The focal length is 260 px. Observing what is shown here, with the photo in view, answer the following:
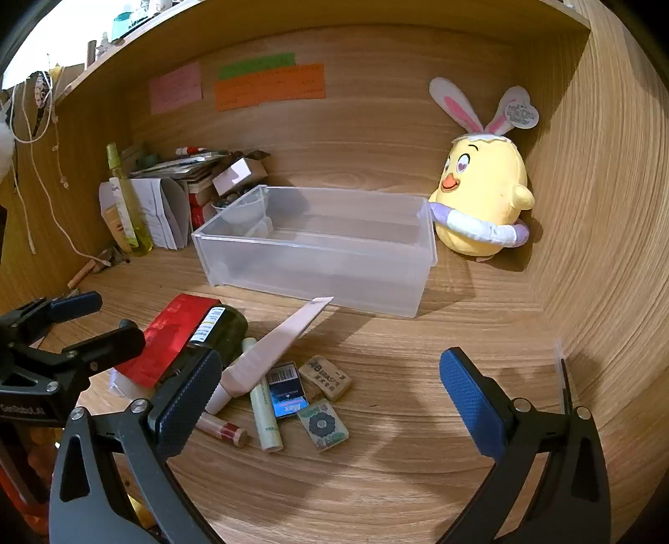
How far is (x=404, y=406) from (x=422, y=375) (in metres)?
0.034

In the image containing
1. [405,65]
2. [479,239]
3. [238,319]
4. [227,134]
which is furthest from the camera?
[227,134]

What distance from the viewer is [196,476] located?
5.16 inches

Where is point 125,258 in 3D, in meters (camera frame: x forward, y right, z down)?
(0.378, -0.388, -0.037)

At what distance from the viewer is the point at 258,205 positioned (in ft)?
1.268

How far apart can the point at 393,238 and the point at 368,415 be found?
261mm

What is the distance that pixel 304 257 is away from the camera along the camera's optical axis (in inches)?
9.55

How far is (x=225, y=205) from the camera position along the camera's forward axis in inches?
15.44

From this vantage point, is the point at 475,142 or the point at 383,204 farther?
the point at 383,204

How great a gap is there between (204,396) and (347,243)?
31.8 centimetres

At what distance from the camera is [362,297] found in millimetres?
256

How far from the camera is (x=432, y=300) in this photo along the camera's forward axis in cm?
27.7

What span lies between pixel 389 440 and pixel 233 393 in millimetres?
124

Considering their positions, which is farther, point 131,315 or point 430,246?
point 131,315

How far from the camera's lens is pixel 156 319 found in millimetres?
220

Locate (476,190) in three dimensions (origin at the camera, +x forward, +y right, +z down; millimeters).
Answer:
(264, 178, -105)

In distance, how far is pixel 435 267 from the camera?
12.86 inches
